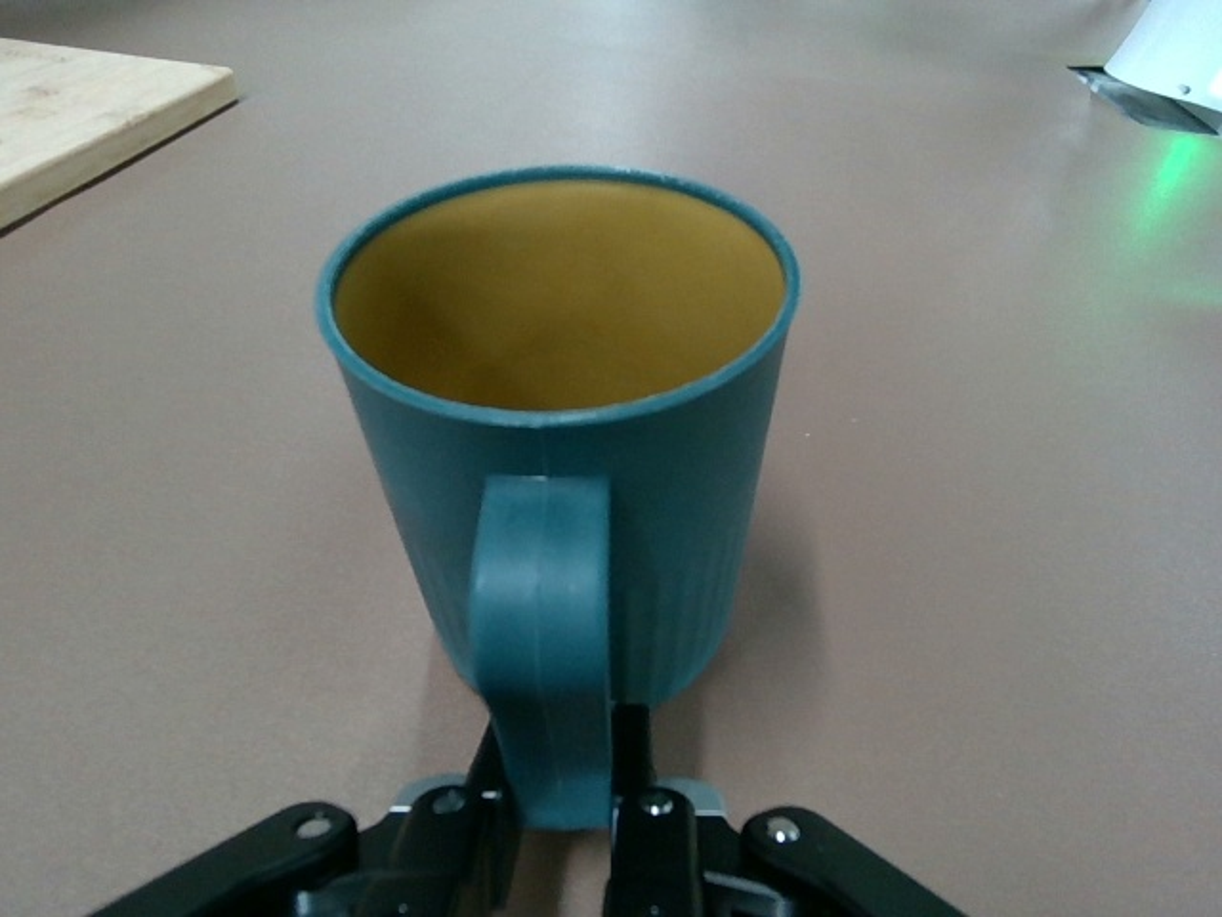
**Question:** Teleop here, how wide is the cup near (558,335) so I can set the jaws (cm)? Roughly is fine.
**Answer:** 7

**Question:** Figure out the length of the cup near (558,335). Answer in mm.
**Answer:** 109

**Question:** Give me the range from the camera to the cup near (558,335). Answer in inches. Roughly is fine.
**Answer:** 6

